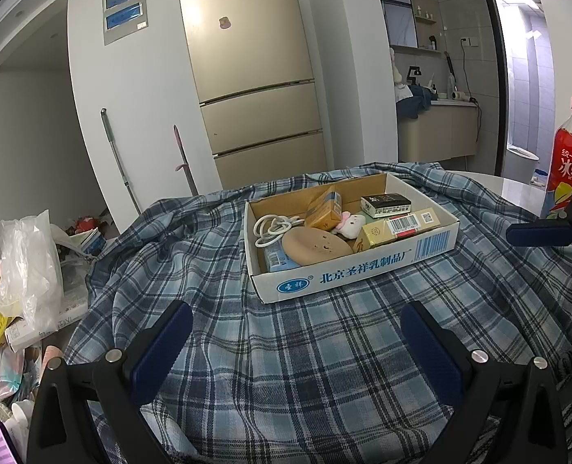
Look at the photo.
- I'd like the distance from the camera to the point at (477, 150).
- It's about 154.7 centimeters away.
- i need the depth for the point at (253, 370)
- Maybe 18.2 centimeters.
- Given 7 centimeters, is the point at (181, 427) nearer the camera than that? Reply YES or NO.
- NO
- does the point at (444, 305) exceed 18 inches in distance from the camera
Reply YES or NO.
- NO
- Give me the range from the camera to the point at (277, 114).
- Approximately 102.8 centimeters.
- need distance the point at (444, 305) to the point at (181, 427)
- Estimated: 25.5 centimeters.
